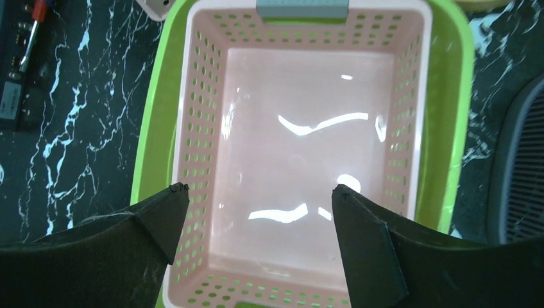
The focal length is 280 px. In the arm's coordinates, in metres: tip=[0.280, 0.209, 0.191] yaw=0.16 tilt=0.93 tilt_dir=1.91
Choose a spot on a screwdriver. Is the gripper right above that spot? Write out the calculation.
Screwdriver: pixel (38, 16)
Going straight down, the gripper lands at: (298, 177)
Gap right in the image ≈ -0.346 m
Gap up in the image ≈ 0.216 m
Image right, in the arm's axes = (cos(yaw), sin(yaw)) = (cos(0.16), sin(0.16)) = (0.987, 0.159)
Image up, in the arm's axes = (-sin(yaw), cos(yaw)) = (-0.159, 0.987)
Move = gap right × image right + gap up × image up = -0.346 × (0.987, 0.159) + 0.216 × (-0.159, 0.987) = (-0.376, 0.158) m
Goal = tip + move = (0.280, 0.209) + (-0.376, 0.158) = (-0.096, 0.367) m
Length of the move = √((-0.376)² + 0.158²) = 0.408 m
Lined up (within 0.02 m)? 0.408 ≥ 0.02, so no
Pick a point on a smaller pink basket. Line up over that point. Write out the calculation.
Smaller pink basket: pixel (303, 94)
Going straight down, the gripper lands at: (298, 177)
Gap right in the image ≈ 0.006 m
Gap up in the image ≈ 0.094 m
Image right, in the arm's axes = (cos(yaw), sin(yaw)) = (cos(0.16), sin(0.16)) = (0.987, 0.159)
Image up, in the arm's axes = (-sin(yaw), cos(yaw)) = (-0.159, 0.987)
Move = gap right × image right + gap up × image up = 0.006 × (0.987, 0.159) + 0.094 × (-0.159, 0.987) = (-0.009, 0.094) m
Goal = tip + move = (0.280, 0.209) + (-0.009, 0.094) = (0.271, 0.303) m
Length of the move = √((-0.009)² + 0.094²) = 0.094 m
Lined up before moving (within 0.02 m)? 0.094 ≥ 0.02, so no
